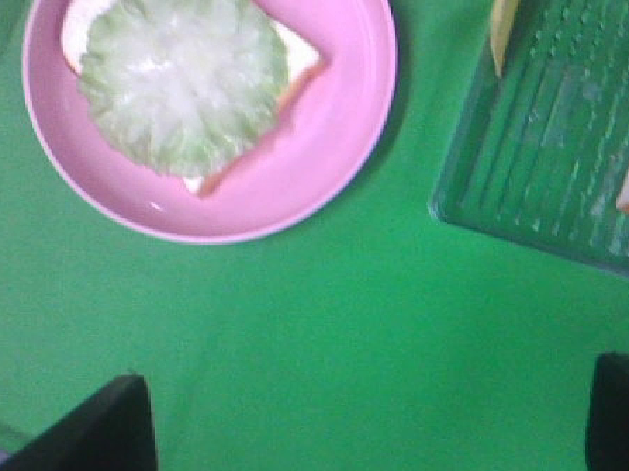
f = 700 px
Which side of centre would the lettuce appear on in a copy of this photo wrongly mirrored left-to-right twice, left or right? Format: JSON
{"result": "left"}

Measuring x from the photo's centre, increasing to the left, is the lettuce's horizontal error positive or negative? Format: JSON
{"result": "positive"}

